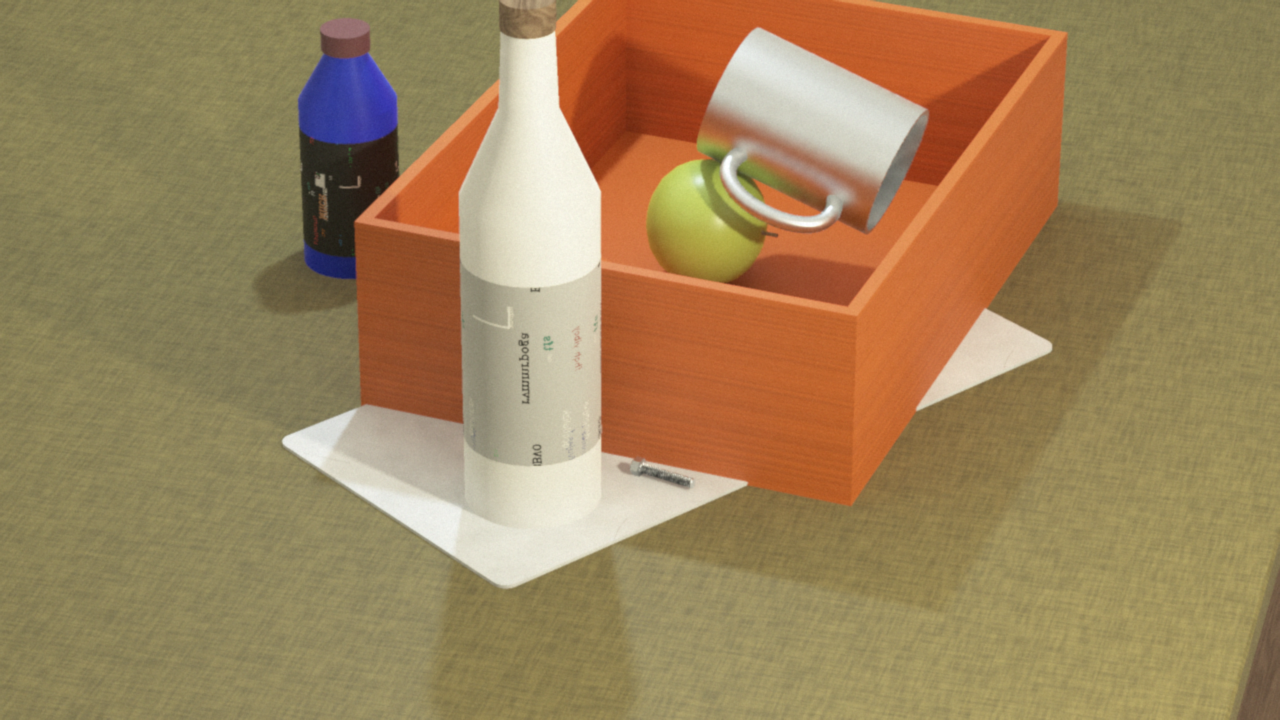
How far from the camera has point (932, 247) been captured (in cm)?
233.3

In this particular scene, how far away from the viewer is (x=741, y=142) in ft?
7.975

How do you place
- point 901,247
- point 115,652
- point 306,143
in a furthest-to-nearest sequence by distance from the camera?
point 306,143, point 901,247, point 115,652

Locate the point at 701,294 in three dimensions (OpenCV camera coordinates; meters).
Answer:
(0.034, -0.036, 2.245)

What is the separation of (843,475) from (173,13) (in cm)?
79.5

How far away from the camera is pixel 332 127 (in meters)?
2.458

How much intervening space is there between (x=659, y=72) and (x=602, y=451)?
0.412 meters

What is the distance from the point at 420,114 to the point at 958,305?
1.533 feet

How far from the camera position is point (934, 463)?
2.313 meters

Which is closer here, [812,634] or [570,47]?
[812,634]

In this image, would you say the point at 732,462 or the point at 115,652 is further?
the point at 732,462

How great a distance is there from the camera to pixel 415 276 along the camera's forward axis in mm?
2312

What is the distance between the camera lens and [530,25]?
2.125 meters

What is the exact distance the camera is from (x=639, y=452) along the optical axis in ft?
7.576

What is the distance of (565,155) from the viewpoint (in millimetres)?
2161

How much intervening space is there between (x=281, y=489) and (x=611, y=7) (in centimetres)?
48.0

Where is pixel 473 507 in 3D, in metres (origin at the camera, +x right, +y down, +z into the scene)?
(-0.092, 0.082, 2.260)
